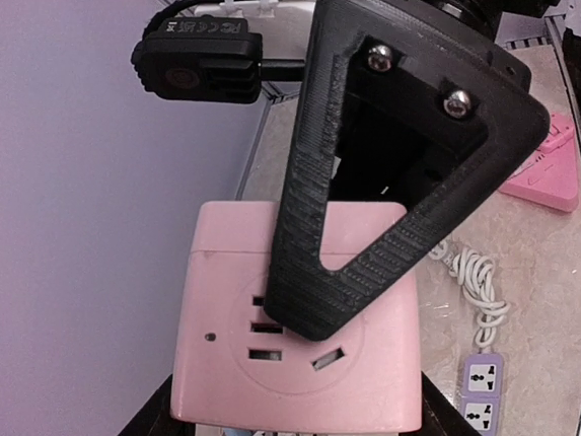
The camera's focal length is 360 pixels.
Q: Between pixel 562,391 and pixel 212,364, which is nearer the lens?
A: Pixel 212,364 is nearer the lens.
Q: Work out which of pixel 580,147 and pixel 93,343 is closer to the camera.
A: Pixel 580,147 sits closer.
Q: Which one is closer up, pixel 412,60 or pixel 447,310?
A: Pixel 412,60, I think.
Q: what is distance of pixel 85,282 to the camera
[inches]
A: I'd estimate 22.7 inches.
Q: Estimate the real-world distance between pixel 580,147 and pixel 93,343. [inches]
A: Estimated: 35.5 inches.
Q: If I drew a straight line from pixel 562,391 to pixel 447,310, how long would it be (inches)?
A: The distance is about 8.0 inches.
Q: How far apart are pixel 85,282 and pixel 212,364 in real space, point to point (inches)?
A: My estimate is 24.5 inches.
